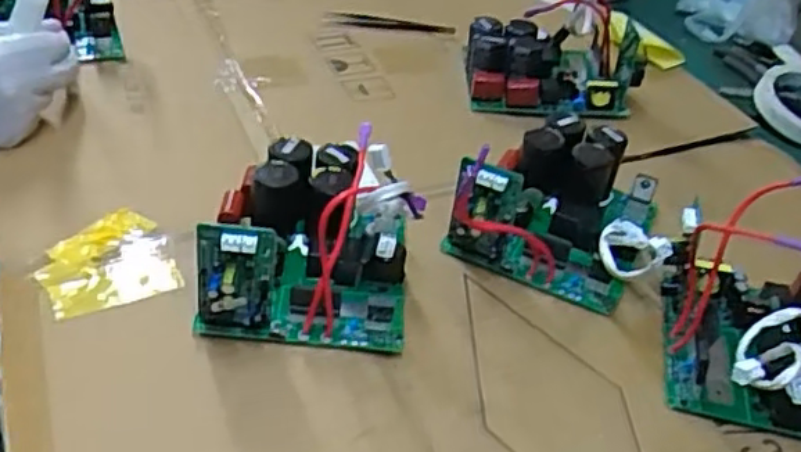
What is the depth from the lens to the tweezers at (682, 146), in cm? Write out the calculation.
Edge pixels: (622, 162), (751, 132)
Real size parallel to the image plane ≈ 11.3 cm
Size in pixels = sqrt((751 - 622)^2 + (162 - 132)^2) = 132 px
Focal length ≈ 830 px
Depth = focal length * real size / size in pixels = 830 * 11.3 / 132 = 71.1 cm
